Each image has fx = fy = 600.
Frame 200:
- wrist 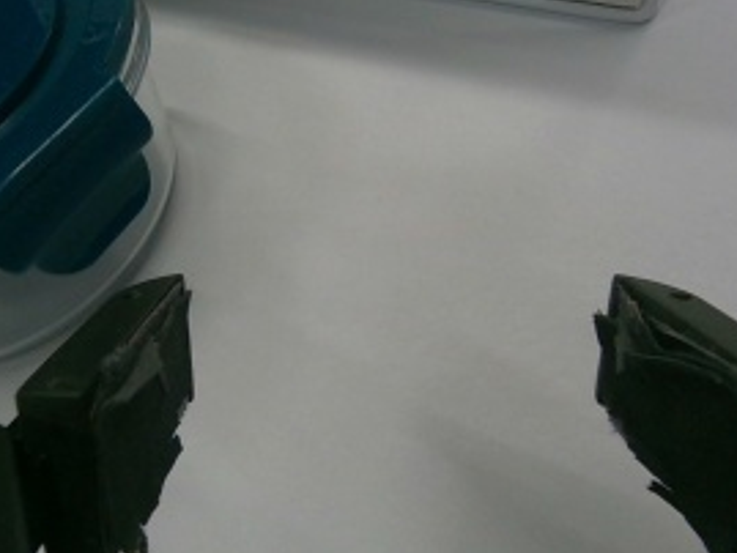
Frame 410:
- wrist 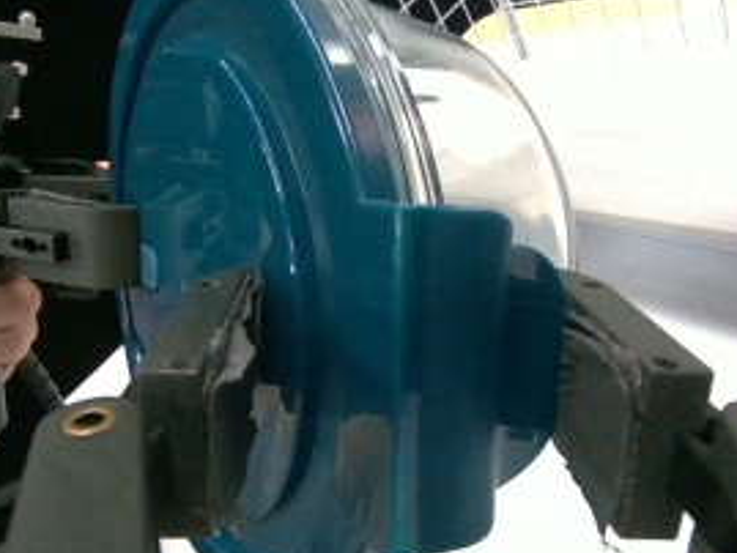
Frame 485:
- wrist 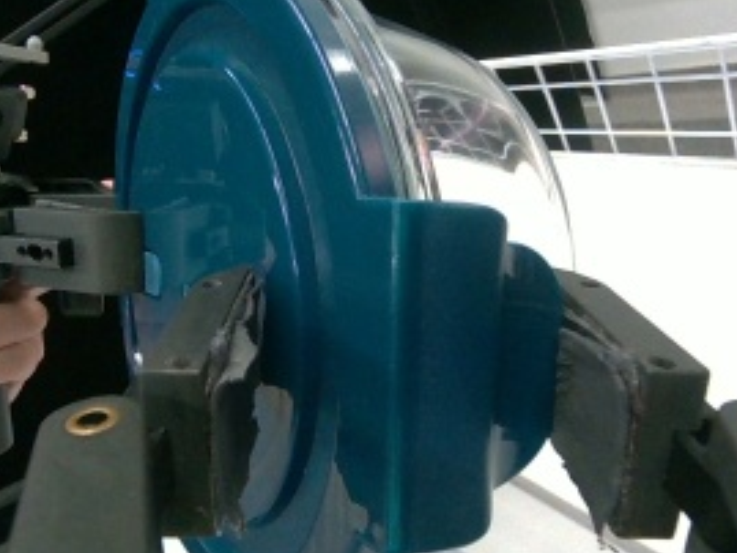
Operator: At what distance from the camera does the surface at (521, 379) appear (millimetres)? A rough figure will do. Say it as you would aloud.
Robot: Eighty-six millimetres
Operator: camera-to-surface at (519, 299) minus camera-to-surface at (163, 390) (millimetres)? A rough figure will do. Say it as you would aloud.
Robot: Twenty-two millimetres
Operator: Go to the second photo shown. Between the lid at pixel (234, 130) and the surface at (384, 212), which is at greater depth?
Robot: The lid at pixel (234, 130)
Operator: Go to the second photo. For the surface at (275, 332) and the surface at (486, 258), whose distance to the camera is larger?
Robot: The surface at (275, 332)
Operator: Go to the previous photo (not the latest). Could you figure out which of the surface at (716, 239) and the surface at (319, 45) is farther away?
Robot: The surface at (716, 239)
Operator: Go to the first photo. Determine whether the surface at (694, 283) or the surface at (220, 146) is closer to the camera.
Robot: The surface at (694, 283)
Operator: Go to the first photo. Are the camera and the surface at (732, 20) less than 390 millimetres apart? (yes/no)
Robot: Yes
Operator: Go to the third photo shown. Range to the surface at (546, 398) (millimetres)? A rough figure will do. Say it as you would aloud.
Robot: Eighty-seven millimetres
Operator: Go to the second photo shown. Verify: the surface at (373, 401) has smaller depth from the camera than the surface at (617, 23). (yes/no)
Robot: Yes
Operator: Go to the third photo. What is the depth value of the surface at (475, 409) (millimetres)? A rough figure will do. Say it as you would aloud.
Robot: Seventy-seven millimetres
